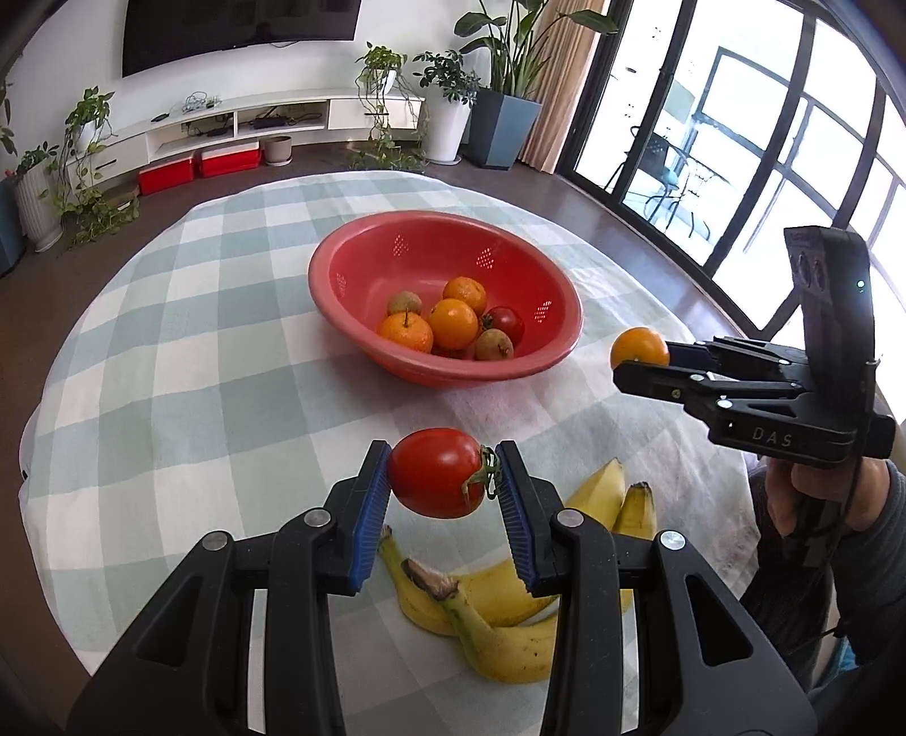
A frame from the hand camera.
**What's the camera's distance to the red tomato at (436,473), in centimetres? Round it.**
roughly 10 centimetres

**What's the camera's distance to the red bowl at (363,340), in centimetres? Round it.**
roughly 18 centimetres

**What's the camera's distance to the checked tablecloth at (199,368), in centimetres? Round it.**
roughly 21 centimetres

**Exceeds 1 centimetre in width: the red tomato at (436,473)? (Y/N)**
Y

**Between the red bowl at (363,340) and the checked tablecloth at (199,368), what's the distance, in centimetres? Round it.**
roughly 14 centimetres

